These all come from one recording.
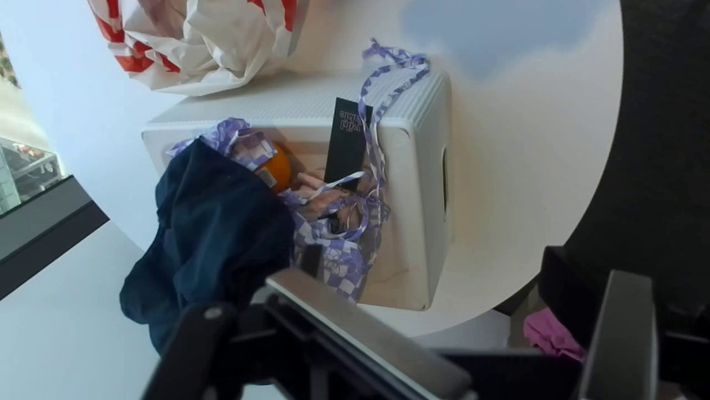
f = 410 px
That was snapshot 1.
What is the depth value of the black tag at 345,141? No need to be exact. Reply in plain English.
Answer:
I'd say 419mm.
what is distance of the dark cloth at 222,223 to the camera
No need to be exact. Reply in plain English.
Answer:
Roughly 353mm from the viewpoint.
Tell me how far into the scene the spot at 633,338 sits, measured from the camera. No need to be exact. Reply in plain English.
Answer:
Around 91mm.
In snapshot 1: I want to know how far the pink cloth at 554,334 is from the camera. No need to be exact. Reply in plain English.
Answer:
I'd say 1236mm.
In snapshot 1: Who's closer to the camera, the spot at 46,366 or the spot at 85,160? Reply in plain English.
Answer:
the spot at 85,160
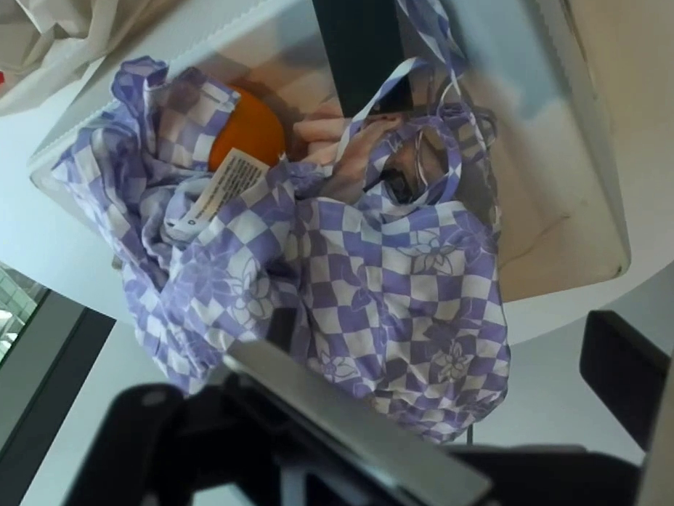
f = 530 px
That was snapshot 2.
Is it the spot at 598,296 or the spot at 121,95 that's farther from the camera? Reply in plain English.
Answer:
I'd go with the spot at 598,296.
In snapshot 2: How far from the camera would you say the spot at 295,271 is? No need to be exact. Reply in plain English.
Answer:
286mm or so.
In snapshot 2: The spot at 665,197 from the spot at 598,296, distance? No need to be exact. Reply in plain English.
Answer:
Best guess: 148mm.
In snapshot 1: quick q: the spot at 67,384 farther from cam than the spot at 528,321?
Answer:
No.
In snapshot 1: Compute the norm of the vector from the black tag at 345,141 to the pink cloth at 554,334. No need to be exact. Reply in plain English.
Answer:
roughly 1120mm
